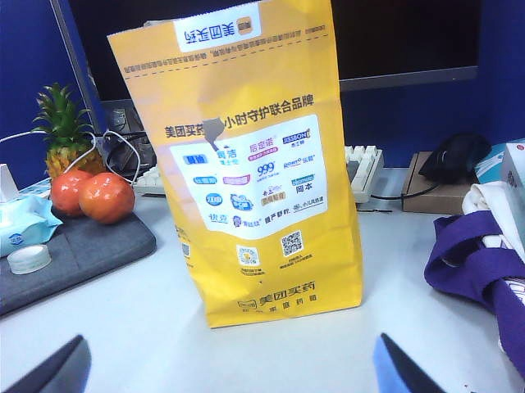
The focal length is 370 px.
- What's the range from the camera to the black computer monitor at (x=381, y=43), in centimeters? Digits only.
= 47.5
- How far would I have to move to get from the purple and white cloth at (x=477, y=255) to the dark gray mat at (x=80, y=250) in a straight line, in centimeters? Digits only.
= 47.6
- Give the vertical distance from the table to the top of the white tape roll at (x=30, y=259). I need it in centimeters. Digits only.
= 4.1
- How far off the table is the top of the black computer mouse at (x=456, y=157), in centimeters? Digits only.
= 8.1
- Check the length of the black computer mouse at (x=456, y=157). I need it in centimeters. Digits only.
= 9.0
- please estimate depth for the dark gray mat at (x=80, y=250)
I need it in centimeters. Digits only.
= 51.4
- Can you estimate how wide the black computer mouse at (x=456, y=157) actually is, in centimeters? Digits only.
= 5.7
